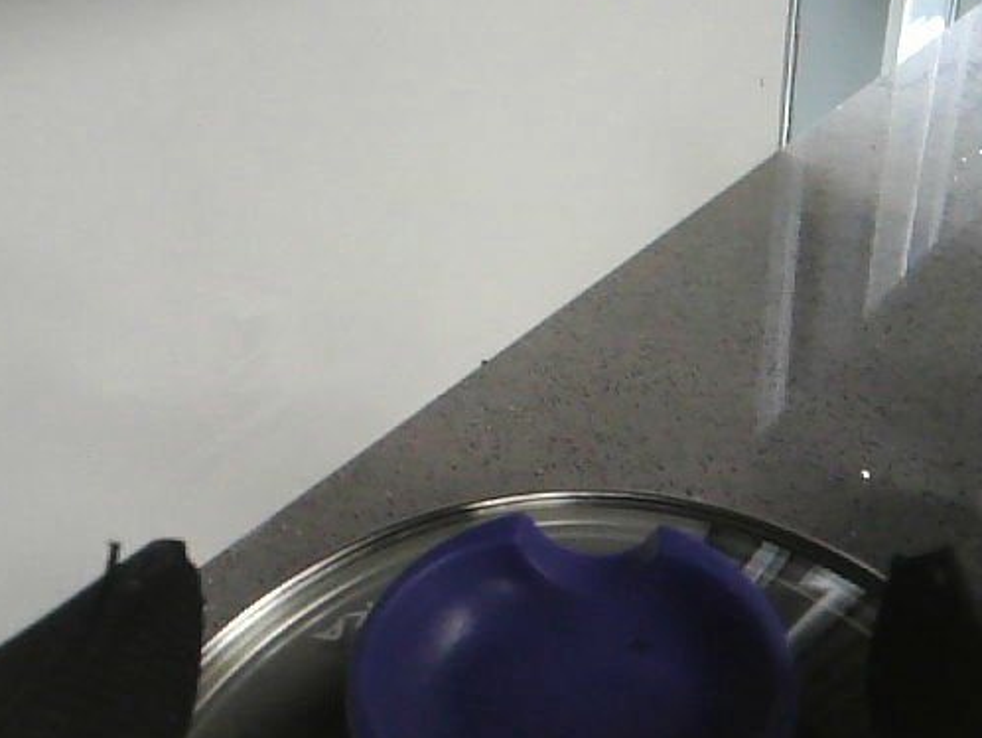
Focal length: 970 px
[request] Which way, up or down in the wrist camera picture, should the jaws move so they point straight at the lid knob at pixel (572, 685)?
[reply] down
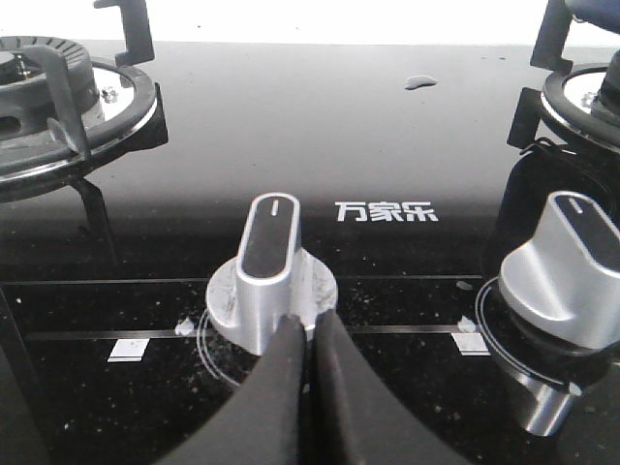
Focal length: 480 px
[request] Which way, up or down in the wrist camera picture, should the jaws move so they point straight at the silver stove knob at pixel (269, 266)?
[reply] up
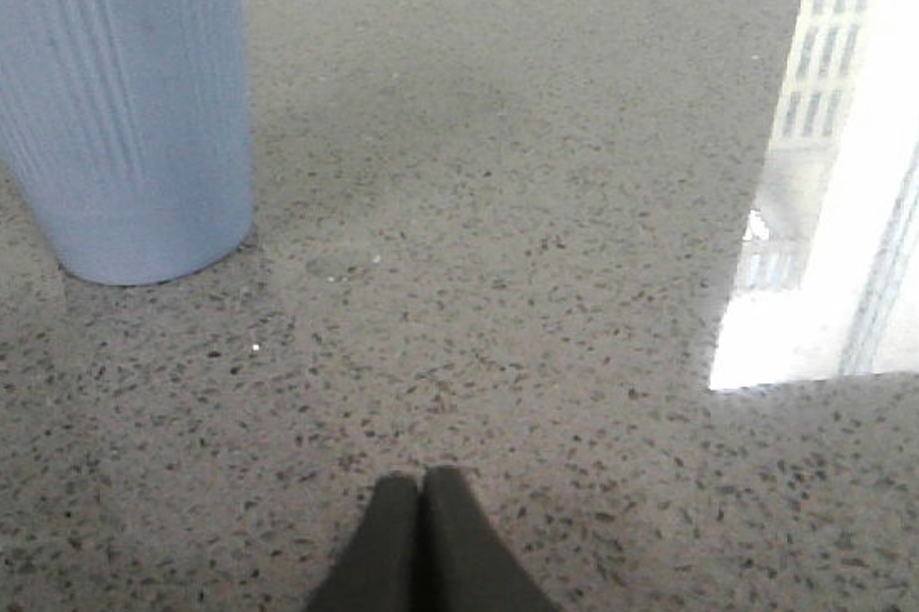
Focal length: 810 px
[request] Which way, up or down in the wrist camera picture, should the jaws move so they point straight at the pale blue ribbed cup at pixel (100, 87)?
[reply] up
